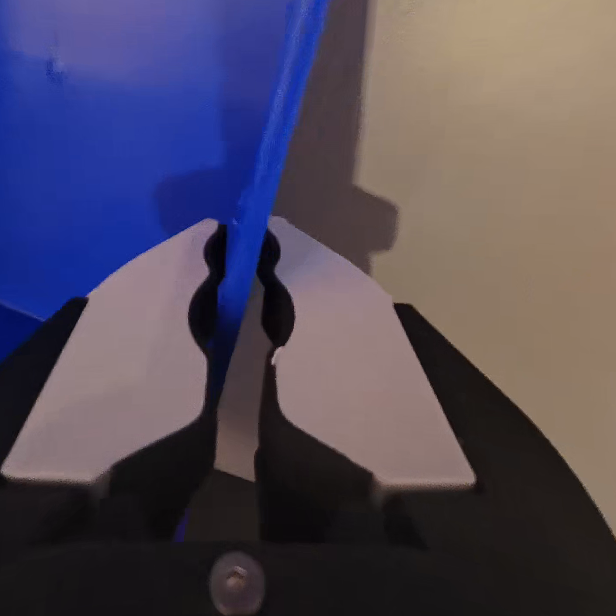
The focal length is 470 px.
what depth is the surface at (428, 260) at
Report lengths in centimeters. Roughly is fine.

About 19cm from the camera.

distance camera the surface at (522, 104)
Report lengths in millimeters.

157mm or so.

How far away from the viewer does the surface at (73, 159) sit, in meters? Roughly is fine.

Maybe 0.17m.

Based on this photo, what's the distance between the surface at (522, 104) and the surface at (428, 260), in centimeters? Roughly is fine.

Just about 6cm.

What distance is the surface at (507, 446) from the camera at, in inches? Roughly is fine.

About 3in.

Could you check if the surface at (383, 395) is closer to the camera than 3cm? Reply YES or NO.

NO.

